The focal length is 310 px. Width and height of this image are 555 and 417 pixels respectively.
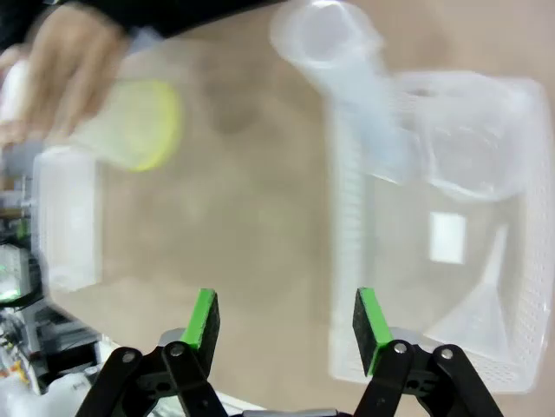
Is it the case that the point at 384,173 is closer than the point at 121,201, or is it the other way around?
the point at 384,173

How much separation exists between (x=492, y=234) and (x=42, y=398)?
2.899 ft

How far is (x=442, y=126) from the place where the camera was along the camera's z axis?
30.6cm

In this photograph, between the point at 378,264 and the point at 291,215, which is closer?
the point at 378,264

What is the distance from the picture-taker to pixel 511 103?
0.27m

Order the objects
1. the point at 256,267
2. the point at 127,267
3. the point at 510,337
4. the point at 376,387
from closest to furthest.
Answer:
the point at 376,387, the point at 510,337, the point at 256,267, the point at 127,267

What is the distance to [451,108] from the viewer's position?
300mm

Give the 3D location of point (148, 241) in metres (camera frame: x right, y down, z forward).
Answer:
(-0.220, 0.048, 0.499)

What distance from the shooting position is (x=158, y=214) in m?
0.49

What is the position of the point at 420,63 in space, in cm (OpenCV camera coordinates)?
(16.3, -17.3, 31.2)

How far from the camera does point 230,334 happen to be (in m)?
0.43

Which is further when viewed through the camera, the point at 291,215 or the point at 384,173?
the point at 291,215

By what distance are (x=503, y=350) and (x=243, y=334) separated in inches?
13.46

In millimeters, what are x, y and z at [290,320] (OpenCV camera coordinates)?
(14, 137, 389)

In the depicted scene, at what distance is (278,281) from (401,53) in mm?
321

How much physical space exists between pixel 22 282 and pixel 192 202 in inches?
57.99

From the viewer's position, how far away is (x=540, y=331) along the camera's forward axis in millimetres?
250

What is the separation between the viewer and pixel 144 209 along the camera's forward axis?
50.3 centimetres

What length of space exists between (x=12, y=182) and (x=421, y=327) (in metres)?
3.67

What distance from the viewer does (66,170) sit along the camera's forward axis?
0.64m

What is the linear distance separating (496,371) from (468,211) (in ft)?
0.64

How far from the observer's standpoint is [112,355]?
9.0cm

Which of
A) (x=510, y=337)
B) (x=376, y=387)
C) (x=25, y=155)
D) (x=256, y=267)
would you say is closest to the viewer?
(x=376, y=387)
